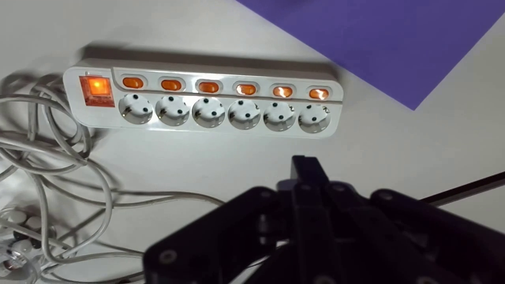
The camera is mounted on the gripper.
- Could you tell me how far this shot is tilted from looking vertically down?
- 30°
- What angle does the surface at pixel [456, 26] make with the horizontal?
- 2°
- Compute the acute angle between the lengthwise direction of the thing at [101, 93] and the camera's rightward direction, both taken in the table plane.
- 4°
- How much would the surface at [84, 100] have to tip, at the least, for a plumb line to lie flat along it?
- 88°
